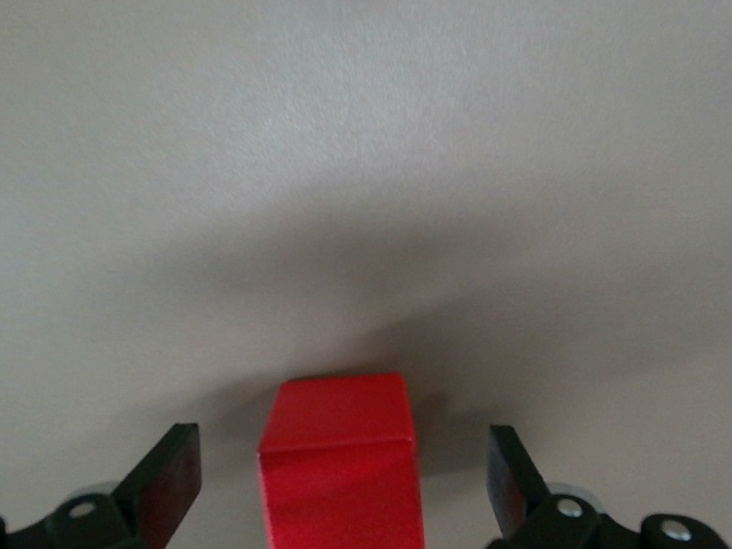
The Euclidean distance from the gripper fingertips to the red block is 19 millimetres.
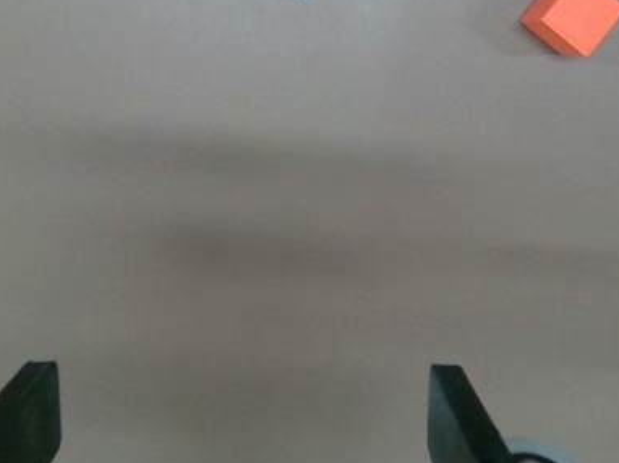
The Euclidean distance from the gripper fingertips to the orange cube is 435 millimetres.
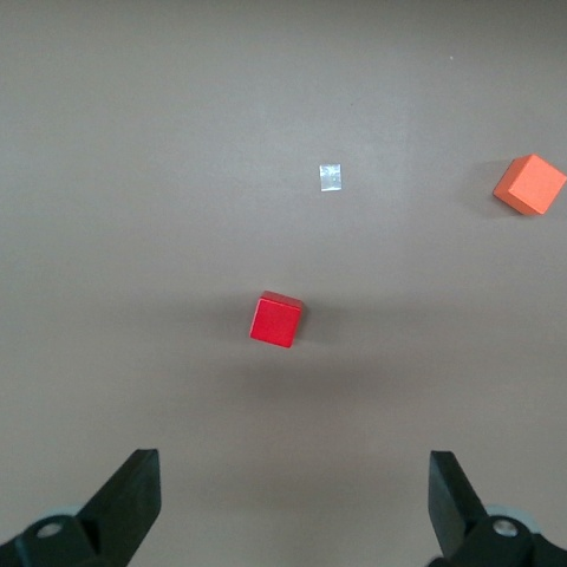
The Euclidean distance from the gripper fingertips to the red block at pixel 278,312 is 358 millimetres.
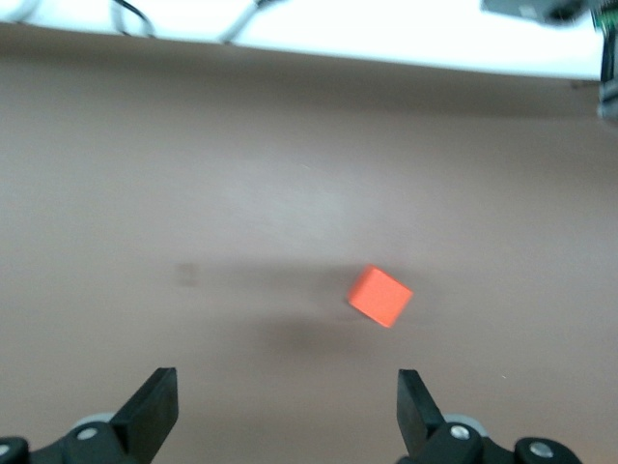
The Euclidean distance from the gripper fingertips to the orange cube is 263 millimetres.
